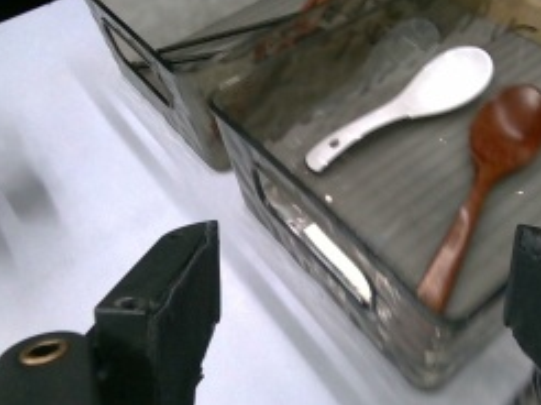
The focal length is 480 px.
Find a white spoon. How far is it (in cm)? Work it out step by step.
Position in the image: (407, 104)
Edge pixels: (309, 165), (488, 57)
Apparent size = √((488 − 309)² + (165 − 57)²) = 209 px
Real size ≈ 13.4 cm
Distance = focal length × real size ÷ apparent size = 480 × 13.4 ÷ 209 = 30.8 cm
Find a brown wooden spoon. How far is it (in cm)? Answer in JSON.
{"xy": [489, 179], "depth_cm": 25.8}
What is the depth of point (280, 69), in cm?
26.2
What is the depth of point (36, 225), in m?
0.289
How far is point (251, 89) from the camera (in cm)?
25.7
